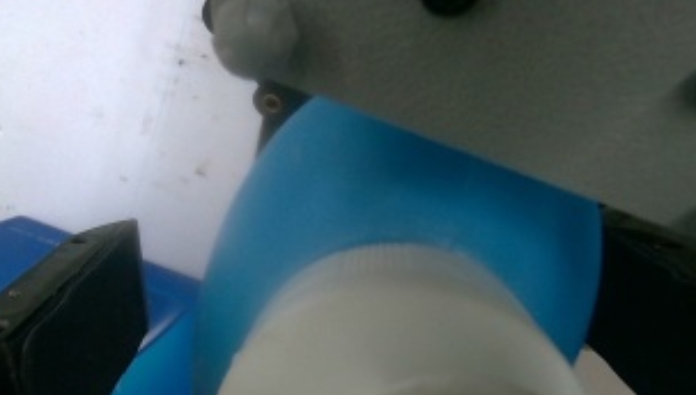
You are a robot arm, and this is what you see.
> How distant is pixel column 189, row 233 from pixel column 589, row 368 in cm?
About 30.9 cm
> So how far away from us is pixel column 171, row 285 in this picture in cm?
About 34.2 cm
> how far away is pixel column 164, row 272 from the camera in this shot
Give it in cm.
About 35.9 cm
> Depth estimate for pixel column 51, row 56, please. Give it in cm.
About 33.7 cm
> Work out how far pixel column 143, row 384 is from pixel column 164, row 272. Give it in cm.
About 13.5 cm
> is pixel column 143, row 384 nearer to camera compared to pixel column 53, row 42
Yep
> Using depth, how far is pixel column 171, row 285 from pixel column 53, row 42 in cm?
About 18.9 cm
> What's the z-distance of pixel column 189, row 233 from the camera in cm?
About 36.1 cm
